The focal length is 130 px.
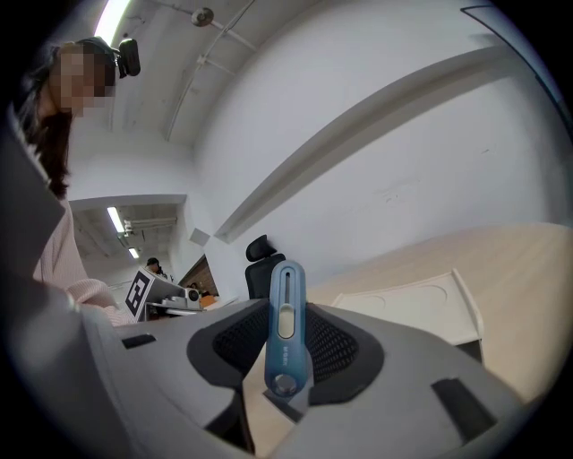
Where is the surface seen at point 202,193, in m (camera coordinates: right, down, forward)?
(-1.071, -0.469, 1.505)

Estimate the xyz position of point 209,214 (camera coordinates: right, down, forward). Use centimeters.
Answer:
(-92.0, -18.4, 144.1)

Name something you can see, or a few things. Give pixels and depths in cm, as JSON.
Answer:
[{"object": "utility knife", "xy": [286, 308], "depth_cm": 10.3}]

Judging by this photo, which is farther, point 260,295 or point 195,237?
point 195,237

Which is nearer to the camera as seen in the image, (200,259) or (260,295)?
(260,295)

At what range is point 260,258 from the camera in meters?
1.16

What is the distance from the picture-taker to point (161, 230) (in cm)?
319.6

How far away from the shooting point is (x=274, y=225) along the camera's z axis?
107.1 cm

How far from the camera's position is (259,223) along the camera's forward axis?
1.17 metres

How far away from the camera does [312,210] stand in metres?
0.86

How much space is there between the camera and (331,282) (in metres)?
0.66

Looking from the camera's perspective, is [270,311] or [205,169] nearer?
[270,311]

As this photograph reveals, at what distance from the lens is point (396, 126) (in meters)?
0.50

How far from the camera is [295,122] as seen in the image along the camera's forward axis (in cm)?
68.6

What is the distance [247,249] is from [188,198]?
1060 millimetres

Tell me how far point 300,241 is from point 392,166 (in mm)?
729

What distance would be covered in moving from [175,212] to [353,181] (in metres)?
3.66

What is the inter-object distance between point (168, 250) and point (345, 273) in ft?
19.06
